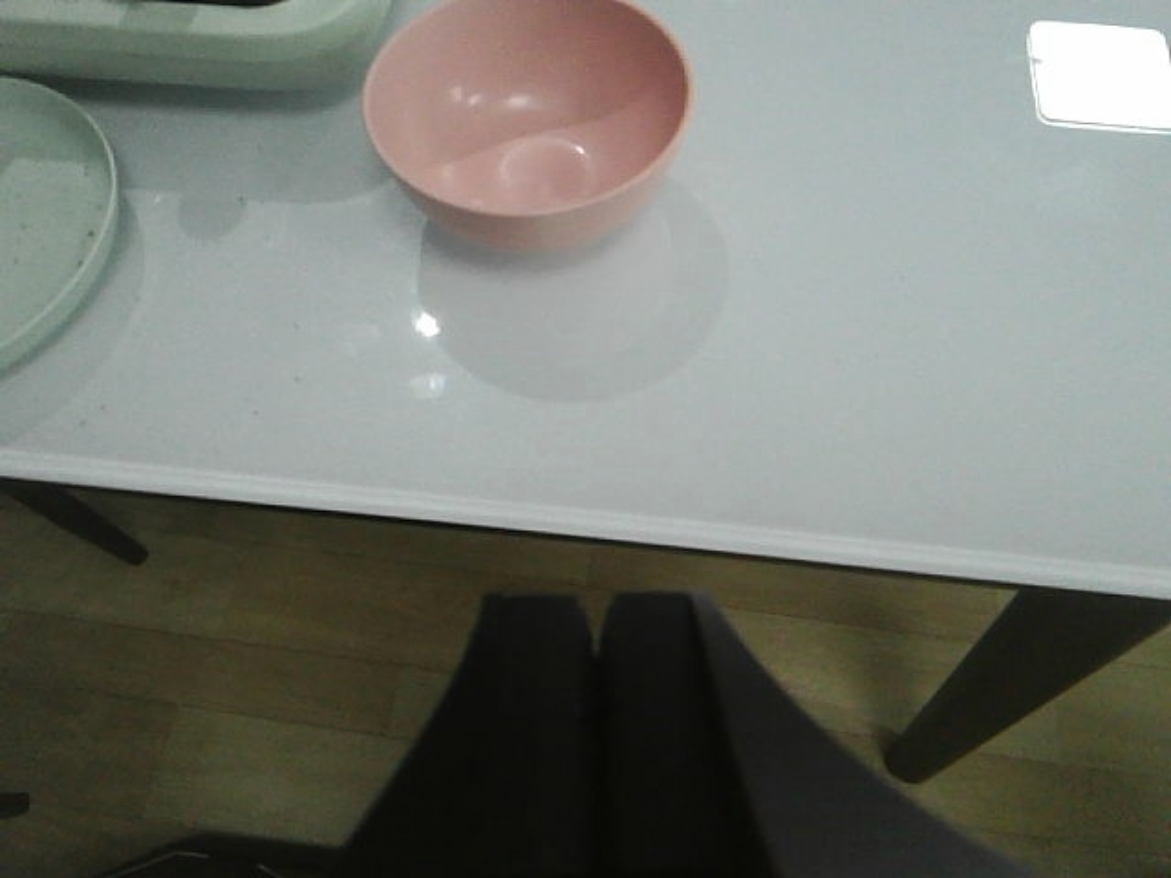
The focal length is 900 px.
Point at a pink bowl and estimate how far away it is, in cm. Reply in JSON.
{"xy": [526, 117], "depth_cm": 42.2}
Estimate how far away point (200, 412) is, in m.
0.364
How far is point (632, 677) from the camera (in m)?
0.093
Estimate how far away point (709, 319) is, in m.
0.382
